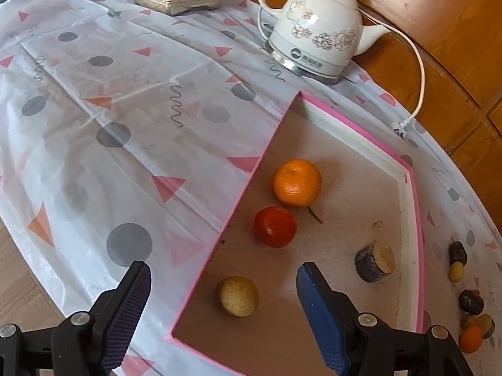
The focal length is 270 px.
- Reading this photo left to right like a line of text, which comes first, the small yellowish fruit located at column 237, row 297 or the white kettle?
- The small yellowish fruit.
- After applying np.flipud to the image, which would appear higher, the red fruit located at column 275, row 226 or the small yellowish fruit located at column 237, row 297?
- The small yellowish fruit.
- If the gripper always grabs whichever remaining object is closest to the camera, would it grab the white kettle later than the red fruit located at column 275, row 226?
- Yes.
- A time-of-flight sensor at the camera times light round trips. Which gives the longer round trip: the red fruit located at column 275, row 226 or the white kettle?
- The white kettle.
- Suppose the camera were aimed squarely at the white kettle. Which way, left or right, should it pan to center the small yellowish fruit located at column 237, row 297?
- Left.
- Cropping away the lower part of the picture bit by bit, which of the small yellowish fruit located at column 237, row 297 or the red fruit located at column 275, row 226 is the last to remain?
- The red fruit.
